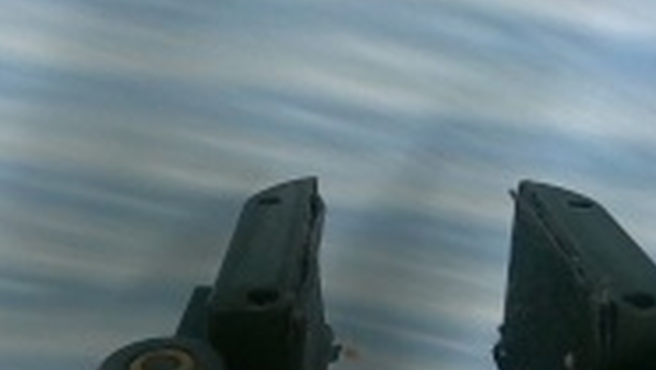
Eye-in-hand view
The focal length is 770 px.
### Please report the distance between the lens and point (601, 135).
14.0 cm

### Tell me how far into the scene point (456, 135) sits, measured from the camera.
14.1 cm

### Range to point (33, 93)?
14.4 cm

